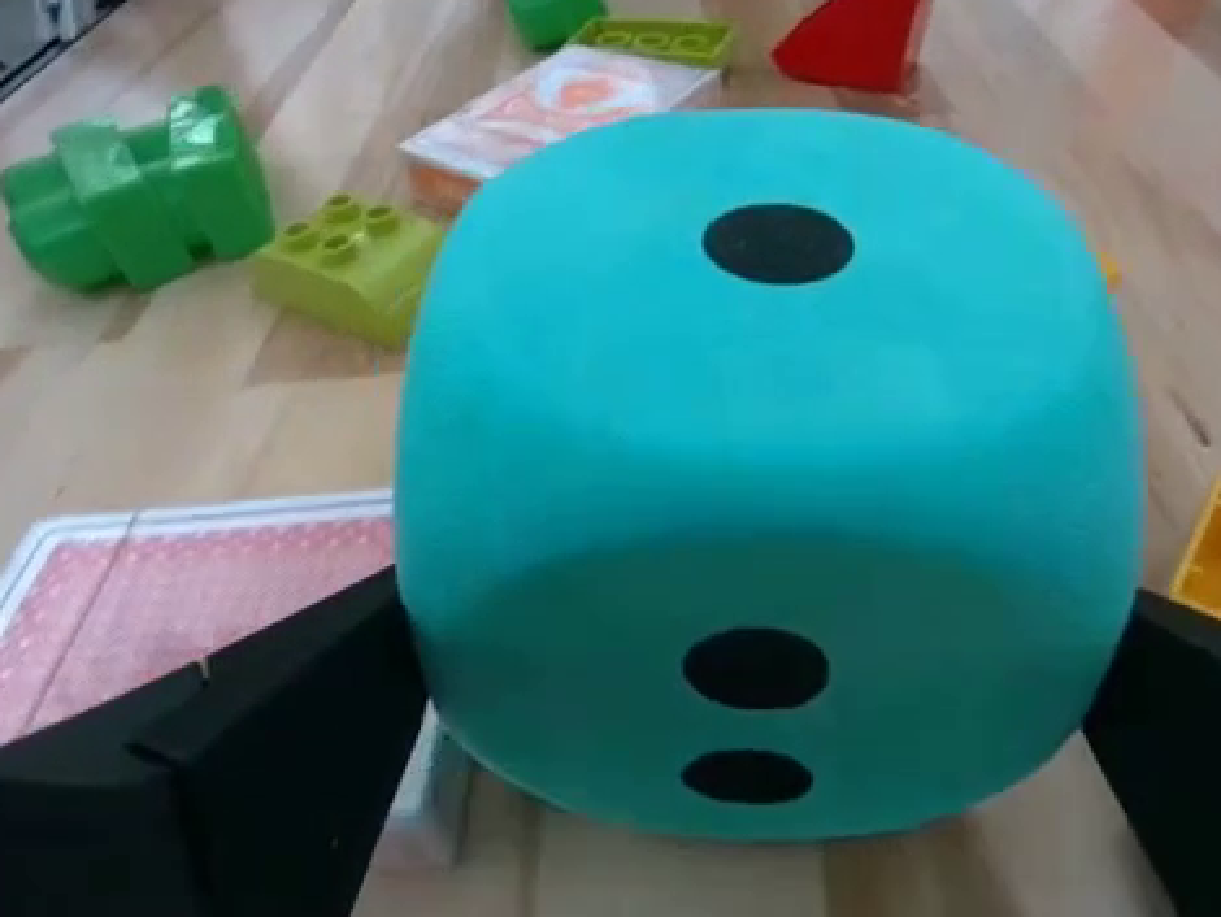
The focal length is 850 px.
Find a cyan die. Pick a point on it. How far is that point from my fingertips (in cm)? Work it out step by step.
Where the fingertips would meet: at (755, 599), depth ~ 10.9 cm
Cyan die: at (770, 492), depth ~ 6.5 cm
Forward = object depth - fingertip depth = 6.5 - 10.9 = -4.4 cm
Right of the fingertips ~ -0.3 cm
Down from the fingertips ~ -1.6 cm
Total distance = sqrt(forward**2 + right**2 + down**2) = sqrt((-4.4)**2 + (-0.3)**2 + (-1.6)**2) = 4.7 cm
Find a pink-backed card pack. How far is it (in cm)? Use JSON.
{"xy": [131, 590], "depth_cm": 15.0}
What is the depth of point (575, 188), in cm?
8.4
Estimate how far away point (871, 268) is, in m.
0.07
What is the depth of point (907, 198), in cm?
8.1
